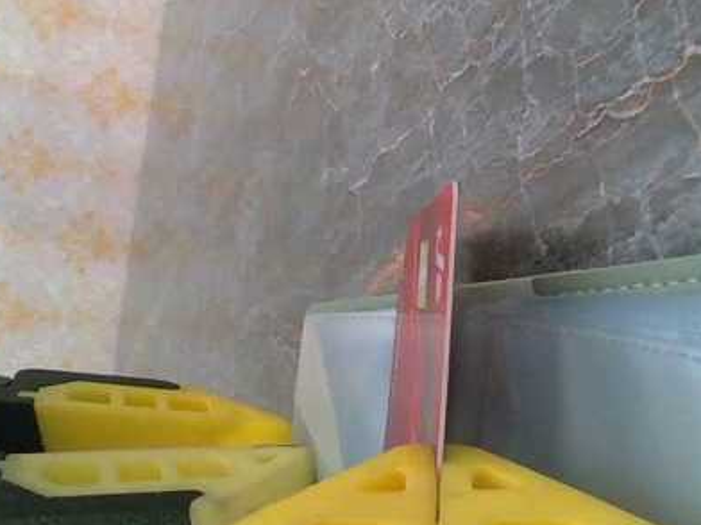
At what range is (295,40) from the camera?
252 mm

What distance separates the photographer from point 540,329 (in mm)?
104

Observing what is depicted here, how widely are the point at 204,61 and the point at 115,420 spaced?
28.8cm

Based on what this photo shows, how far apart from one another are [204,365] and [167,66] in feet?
1.103

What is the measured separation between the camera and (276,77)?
0.891 ft

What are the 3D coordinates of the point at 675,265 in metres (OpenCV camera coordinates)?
(0.039, 0.000, 0.081)

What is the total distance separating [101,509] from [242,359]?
0.145m

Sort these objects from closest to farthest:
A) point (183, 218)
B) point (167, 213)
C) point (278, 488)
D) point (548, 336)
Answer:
point (548, 336), point (278, 488), point (183, 218), point (167, 213)

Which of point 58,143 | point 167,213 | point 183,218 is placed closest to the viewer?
point 183,218

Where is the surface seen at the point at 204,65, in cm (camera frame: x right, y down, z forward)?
(-8.4, -11.6, 41.6)

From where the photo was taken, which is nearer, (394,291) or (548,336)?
(548,336)

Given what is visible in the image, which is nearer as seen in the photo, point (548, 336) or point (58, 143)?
point (548, 336)

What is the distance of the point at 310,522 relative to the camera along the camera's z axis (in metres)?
0.074

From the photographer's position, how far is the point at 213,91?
383mm

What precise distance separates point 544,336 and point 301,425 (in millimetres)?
92

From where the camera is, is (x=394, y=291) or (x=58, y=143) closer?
(x=394, y=291)

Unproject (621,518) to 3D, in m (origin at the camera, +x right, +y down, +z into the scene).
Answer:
(0.028, 0.026, 0.070)

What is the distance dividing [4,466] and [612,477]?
0.351ft

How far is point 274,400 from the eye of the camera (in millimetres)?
230

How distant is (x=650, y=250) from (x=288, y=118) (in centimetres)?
17.9

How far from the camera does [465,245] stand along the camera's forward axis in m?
0.133

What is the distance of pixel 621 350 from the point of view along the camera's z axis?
0.087m

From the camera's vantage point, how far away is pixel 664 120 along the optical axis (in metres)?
0.089
